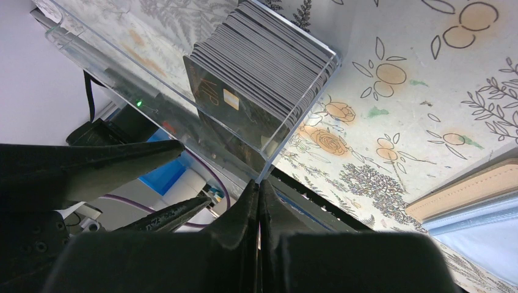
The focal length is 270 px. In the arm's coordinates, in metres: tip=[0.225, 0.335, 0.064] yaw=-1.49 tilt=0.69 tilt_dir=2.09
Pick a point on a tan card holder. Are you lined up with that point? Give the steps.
Tan card holder: at (492, 182)
Going straight down, the gripper lands at: (316, 109)
Offset right in the picture ≈ 0.091 m
Offset up in the picture ≈ 0.029 m, ignoring height (the point only appears below the landing spot because of the viewpoint)
Picture right, in the arm's axes = (cos(yaw), sin(yaw)) = (cos(-1.49), sin(-1.49)) = (0.081, -0.997)
Picture up, in the arm's axes = (-sin(yaw), cos(yaw)) = (0.997, 0.081)
Move = offset right × picture right + offset up × picture up = 0.091 × (0.081, -0.997) + 0.029 × (0.997, 0.081) = (0.036, -0.088) m
Goal = tip + move = (0.225, 0.335) + (0.036, -0.088) = (0.261, 0.247) m
Length of the move = √(0.036² + (-0.088)²) = 0.095 m
Lined up (within 0.02 m)? 0.095 ≥ 0.02, so no
